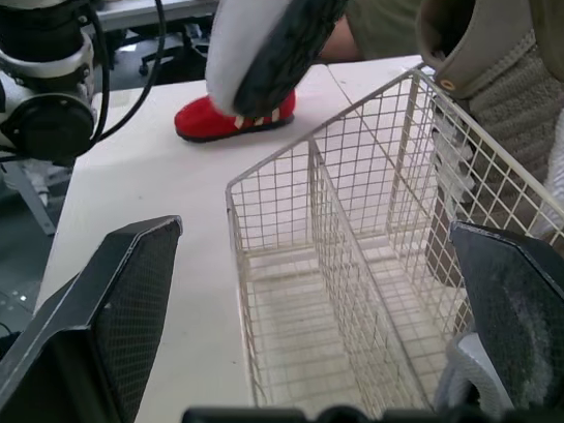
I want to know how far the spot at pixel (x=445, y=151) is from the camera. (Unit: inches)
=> 9.4
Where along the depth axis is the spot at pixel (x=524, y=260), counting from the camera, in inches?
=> 2.8
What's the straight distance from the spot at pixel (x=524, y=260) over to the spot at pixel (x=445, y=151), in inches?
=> 7.2
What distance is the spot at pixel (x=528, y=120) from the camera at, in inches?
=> 7.8
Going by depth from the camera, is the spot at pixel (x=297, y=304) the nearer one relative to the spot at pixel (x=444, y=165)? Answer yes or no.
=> No
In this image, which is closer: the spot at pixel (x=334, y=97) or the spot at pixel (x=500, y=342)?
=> spot at pixel (x=500, y=342)
